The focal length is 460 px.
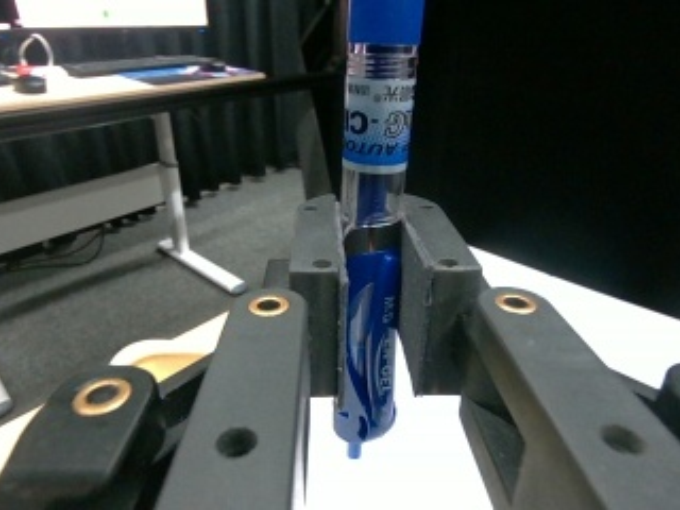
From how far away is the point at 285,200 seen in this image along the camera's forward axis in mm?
2384

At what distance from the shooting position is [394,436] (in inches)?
12.57

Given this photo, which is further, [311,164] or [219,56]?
[219,56]

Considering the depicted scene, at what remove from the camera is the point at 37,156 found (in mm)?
1674

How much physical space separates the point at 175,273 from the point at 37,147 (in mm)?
676

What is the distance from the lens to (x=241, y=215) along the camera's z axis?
2211 mm

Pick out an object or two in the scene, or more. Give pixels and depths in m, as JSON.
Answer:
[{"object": "blue pen", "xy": [377, 211], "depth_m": 0.080}]

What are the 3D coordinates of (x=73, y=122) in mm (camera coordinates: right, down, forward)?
(-537, -267, 913)

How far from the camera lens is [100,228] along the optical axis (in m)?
2.044

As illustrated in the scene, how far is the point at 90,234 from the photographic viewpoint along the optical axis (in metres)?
2.001

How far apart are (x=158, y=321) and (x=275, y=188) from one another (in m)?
1.239

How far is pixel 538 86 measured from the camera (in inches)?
36.13

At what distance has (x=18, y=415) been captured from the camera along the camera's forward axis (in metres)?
1.137

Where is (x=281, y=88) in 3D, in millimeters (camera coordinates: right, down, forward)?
(-163, -462, 1276)

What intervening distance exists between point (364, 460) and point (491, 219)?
2.906 ft

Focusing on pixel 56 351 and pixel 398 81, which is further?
pixel 56 351

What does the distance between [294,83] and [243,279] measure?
0.736 m

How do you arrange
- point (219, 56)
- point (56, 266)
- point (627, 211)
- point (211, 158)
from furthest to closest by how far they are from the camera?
point (211, 158), point (219, 56), point (56, 266), point (627, 211)
